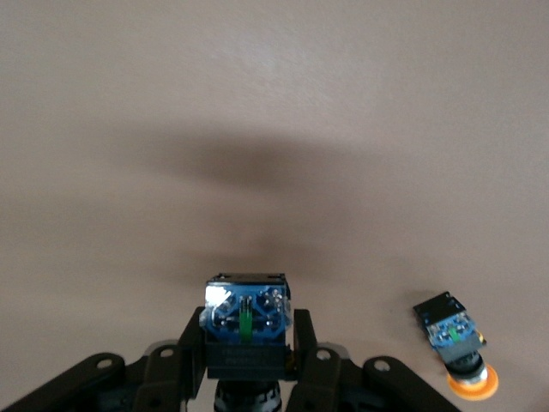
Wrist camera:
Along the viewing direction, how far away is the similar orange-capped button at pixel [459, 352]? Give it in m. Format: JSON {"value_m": 0.258}
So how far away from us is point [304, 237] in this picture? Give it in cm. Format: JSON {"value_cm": 26.4}
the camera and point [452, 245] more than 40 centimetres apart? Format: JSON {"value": false}
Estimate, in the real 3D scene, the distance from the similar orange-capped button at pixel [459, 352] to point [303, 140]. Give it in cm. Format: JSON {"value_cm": 20.5}
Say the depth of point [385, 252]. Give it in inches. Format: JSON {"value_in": 10.6}
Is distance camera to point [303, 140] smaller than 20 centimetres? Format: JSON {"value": false}
